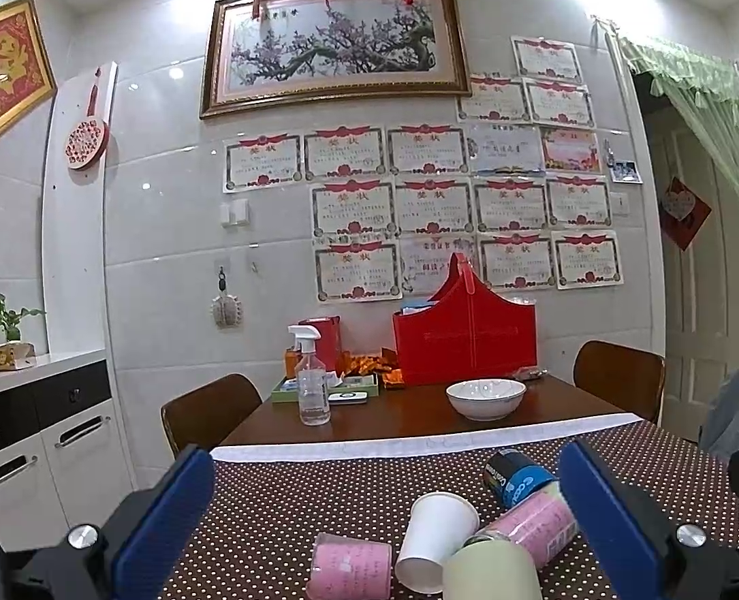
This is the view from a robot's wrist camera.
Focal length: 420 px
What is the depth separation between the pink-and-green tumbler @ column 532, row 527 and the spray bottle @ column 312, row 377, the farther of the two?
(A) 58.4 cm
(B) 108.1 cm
A
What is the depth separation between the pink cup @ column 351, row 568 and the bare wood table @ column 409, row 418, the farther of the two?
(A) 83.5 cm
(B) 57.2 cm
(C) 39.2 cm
B
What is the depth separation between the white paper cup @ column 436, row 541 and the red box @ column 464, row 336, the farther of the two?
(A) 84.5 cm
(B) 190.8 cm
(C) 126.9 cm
A
